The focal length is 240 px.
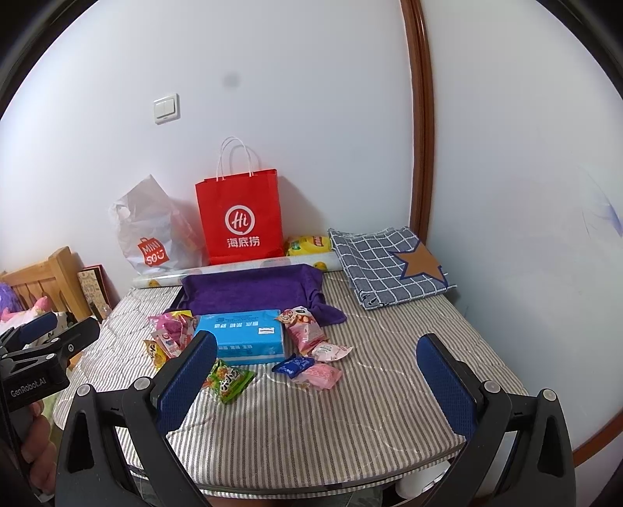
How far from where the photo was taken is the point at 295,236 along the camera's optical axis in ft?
2.549

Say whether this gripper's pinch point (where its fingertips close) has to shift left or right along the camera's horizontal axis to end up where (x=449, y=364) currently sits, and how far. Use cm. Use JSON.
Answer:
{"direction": "right", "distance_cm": 5.1}

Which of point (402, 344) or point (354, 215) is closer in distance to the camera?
point (402, 344)

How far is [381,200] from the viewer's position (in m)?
0.765

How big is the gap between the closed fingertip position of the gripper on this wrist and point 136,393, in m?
0.097

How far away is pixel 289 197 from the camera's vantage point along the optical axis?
723 mm

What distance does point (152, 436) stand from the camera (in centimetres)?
4.1

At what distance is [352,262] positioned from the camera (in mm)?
586

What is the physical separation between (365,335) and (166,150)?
0.760m

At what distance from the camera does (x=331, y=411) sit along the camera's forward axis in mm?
297

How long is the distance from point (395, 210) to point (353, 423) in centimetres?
69.1

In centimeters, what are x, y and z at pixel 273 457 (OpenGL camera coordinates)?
(-5.4, -24.2, -22.9)

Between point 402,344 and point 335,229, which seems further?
point 335,229

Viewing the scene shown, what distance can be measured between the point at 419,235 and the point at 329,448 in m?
0.734

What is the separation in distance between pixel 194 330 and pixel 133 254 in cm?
43.2

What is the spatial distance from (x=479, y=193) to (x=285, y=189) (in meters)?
0.554

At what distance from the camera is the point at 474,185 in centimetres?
49.0

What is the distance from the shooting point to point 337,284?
604 millimetres

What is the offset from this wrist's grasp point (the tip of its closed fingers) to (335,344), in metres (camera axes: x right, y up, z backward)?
(0.033, -0.100, -0.271)

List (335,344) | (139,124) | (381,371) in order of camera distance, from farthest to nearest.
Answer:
(139,124)
(335,344)
(381,371)

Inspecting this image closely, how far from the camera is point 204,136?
586mm

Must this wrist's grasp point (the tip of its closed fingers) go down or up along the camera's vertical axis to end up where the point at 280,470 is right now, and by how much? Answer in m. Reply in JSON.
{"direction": "down", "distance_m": 0.214}

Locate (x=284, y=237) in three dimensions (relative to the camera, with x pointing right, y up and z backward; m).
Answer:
(-0.103, 0.092, -0.782)

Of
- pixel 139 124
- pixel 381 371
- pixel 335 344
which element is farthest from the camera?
pixel 139 124

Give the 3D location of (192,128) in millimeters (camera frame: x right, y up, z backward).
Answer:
(-372, 411, -565)

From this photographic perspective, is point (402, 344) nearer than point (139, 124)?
Yes

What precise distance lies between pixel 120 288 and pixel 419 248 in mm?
1150
